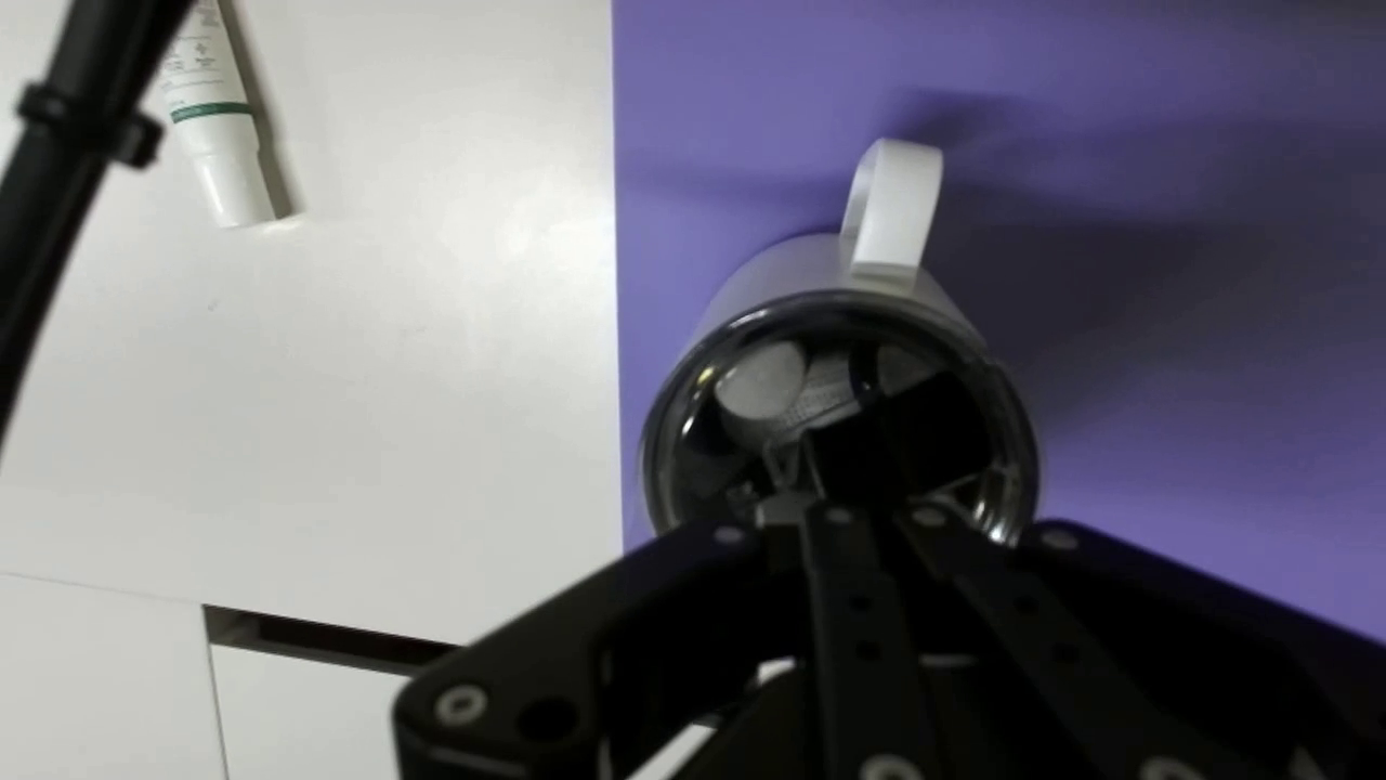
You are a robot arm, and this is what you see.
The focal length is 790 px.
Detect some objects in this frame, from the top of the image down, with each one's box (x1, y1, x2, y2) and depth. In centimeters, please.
- white tube: [158, 0, 275, 227]; 24.6 cm
- white mug: [639, 140, 1038, 543]; 17.3 cm

